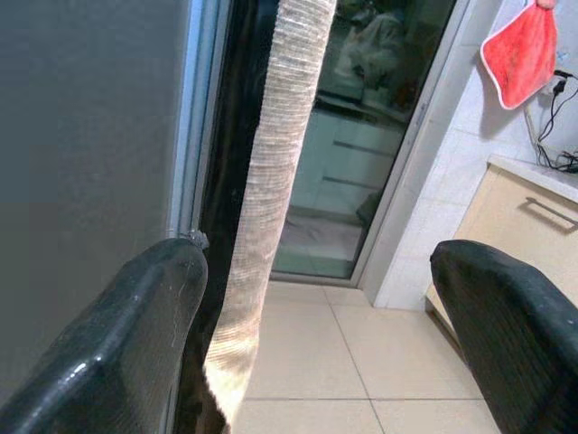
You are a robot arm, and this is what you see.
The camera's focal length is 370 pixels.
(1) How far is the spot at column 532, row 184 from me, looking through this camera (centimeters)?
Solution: 110.3 cm
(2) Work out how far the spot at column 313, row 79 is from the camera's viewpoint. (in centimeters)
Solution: 10.7 cm
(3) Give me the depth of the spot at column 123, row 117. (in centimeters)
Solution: 9.8 cm
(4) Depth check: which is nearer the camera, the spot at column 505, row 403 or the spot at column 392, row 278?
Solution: The spot at column 505, row 403
